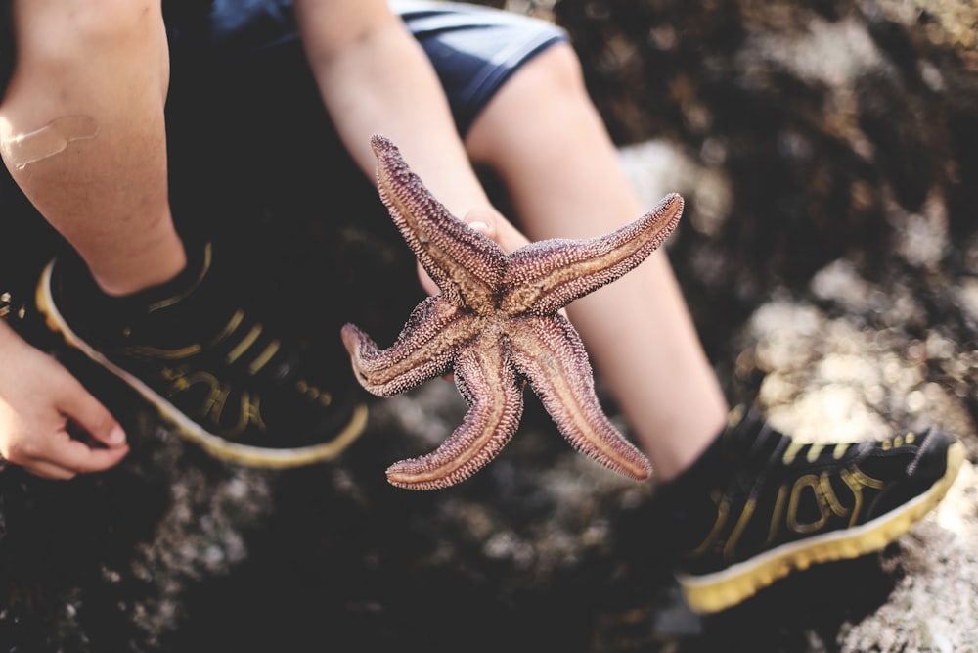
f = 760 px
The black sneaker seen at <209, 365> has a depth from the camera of 42.6 centimetres.
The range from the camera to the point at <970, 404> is 48.5 centimetres.
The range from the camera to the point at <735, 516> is 43.9 centimetres.
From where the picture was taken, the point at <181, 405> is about 43.8 centimetres away.
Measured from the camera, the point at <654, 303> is 43.7 centimetres away.
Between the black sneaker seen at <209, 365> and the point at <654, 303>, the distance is 25.4 centimetres.
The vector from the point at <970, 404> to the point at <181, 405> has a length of 48.7 centimetres.
